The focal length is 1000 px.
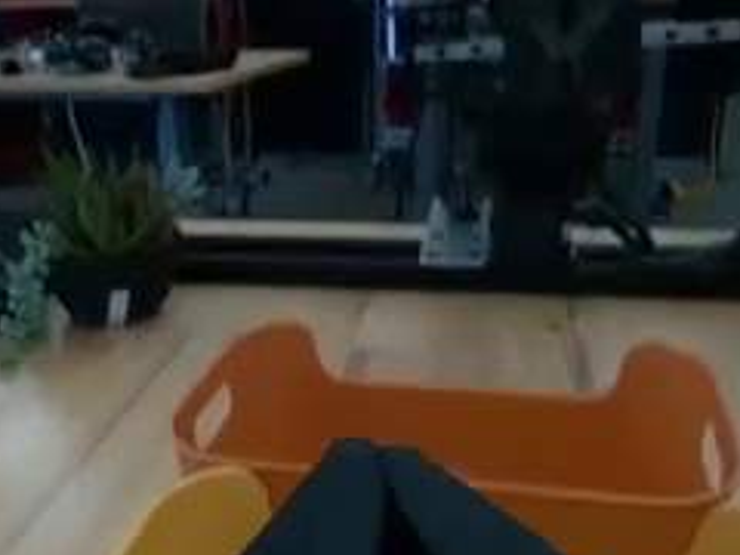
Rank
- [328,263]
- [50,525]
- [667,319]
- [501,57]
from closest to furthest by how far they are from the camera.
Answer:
[50,525]
[501,57]
[667,319]
[328,263]

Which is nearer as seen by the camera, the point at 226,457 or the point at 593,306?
the point at 226,457

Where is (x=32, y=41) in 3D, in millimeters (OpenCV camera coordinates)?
(-976, -680, 2819)

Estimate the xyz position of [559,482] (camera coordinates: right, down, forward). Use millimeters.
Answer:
(87, 96, 473)

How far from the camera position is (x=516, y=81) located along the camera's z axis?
543mm

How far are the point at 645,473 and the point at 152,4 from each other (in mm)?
2660

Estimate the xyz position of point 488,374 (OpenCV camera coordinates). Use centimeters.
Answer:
(7.0, 5.9, 60.8)

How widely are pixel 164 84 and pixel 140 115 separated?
0.37m

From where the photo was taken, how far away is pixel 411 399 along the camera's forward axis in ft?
1.53

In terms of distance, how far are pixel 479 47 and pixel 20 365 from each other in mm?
342

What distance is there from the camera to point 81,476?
1.603 ft

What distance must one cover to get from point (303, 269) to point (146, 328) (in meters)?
0.14

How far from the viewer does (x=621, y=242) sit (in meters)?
0.77

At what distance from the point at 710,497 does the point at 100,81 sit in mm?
2491

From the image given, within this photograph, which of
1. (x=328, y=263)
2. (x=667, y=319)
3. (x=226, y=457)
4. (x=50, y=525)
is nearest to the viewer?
(x=226, y=457)

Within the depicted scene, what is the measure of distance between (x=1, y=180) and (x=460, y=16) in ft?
11.02

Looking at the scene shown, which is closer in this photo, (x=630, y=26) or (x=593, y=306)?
(x=630, y=26)

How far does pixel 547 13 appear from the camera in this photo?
0.53 meters

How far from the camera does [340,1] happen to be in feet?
11.95

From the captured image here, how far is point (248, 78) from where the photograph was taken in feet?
8.87

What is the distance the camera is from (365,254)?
0.79 m

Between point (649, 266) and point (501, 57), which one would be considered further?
point (649, 266)

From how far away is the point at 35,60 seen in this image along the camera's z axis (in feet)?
8.98
